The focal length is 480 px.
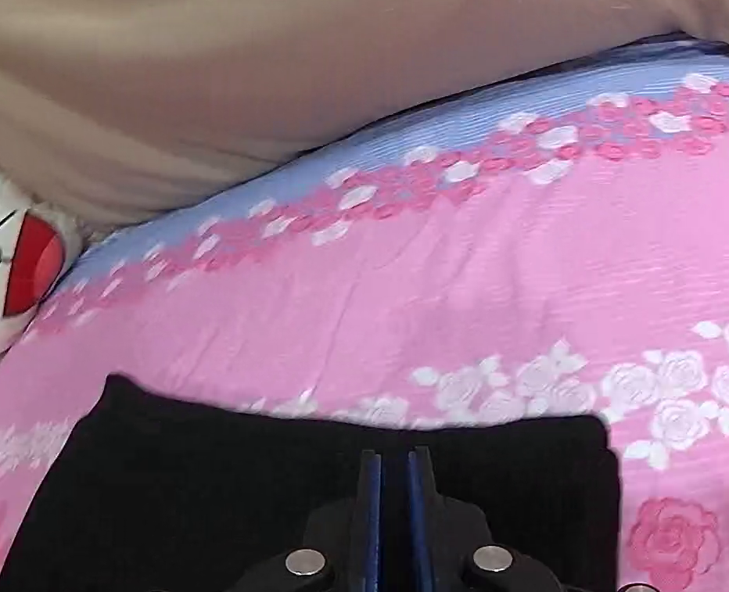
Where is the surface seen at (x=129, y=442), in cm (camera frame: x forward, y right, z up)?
(24.7, -13.8, -8.1)

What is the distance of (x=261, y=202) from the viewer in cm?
57.2

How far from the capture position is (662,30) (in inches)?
15.21

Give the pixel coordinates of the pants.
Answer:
(199, 494)

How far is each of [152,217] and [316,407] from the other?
0.604 metres

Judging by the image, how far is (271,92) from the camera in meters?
0.492

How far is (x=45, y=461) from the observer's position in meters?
0.370

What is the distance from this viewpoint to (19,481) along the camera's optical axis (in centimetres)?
36.9

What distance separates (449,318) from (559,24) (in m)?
0.344

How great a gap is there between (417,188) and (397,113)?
175mm

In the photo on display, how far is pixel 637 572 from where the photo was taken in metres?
0.131

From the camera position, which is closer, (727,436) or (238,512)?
(727,436)

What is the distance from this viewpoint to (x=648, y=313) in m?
0.215

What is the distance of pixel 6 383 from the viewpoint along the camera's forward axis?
0.596m

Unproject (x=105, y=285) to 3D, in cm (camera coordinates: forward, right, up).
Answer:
(64.9, -38.6, 2.5)

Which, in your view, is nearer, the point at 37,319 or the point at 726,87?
the point at 726,87

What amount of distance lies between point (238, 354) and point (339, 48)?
31.1 centimetres
